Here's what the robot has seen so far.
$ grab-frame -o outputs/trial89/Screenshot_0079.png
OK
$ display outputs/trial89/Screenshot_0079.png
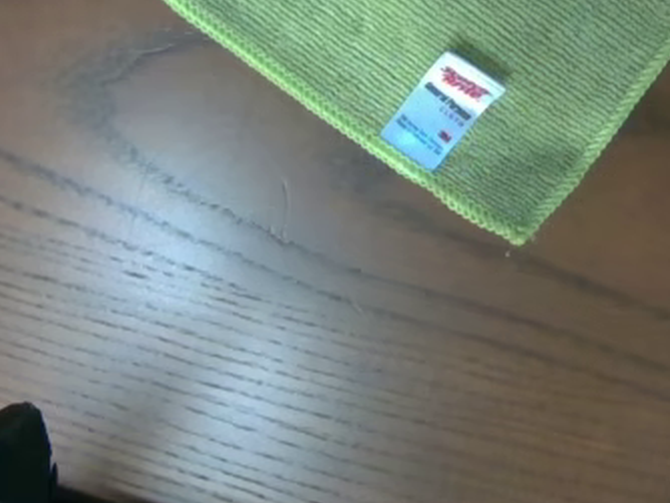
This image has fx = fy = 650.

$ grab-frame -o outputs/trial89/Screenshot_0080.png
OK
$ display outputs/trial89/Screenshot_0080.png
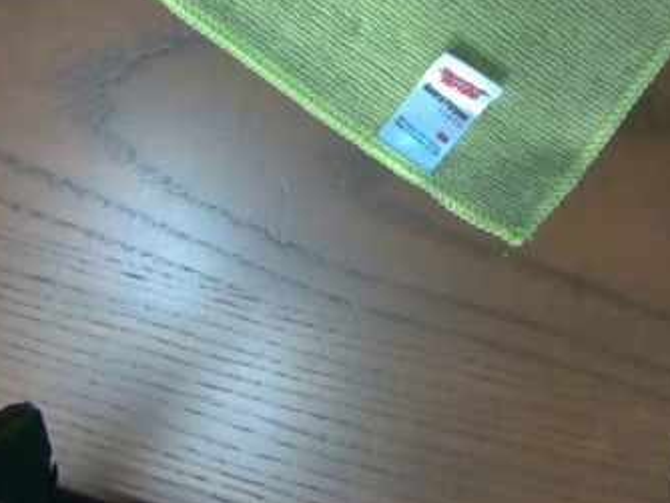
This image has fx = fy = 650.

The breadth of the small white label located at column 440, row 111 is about 0.02 metres.
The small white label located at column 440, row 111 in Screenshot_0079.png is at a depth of 0.21 metres.
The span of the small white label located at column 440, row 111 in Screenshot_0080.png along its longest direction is 0.03 metres.
